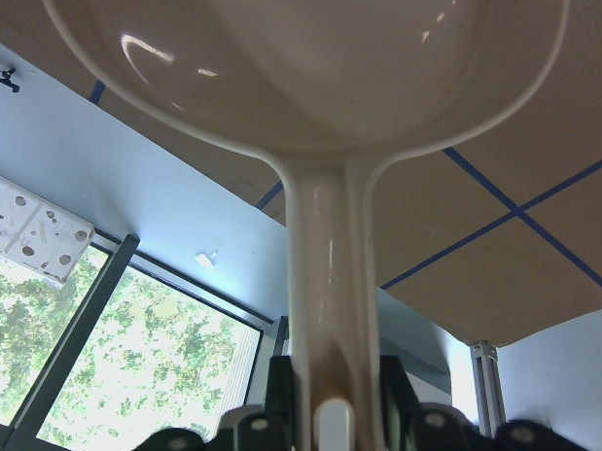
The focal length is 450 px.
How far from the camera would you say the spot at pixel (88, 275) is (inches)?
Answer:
Roughly 76.5 inches from the viewpoint.
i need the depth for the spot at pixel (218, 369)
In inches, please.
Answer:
Around 84.9 inches.
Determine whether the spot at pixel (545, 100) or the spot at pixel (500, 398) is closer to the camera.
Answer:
The spot at pixel (545, 100), I think.
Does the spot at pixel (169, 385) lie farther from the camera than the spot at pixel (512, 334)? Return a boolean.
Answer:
true
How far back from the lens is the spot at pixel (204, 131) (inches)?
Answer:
6.3 inches, roughly.
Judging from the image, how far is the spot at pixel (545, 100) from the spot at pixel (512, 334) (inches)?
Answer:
Best guess: 16.6 inches.
